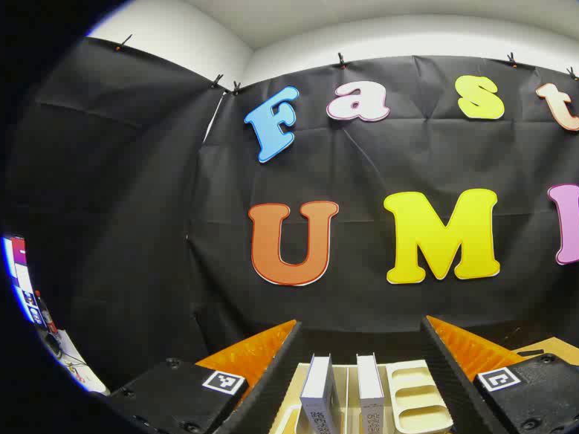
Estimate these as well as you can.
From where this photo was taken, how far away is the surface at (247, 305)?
Roughly 75.3 cm.
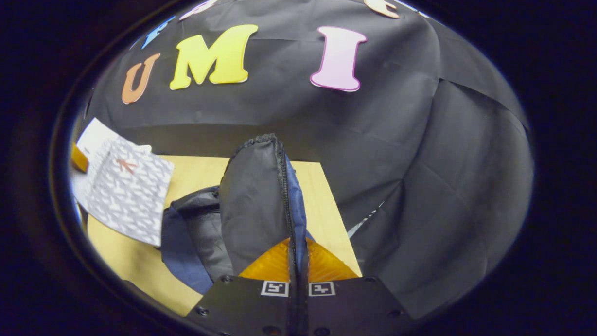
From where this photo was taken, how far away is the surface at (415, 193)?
Roughly 59.6 cm.
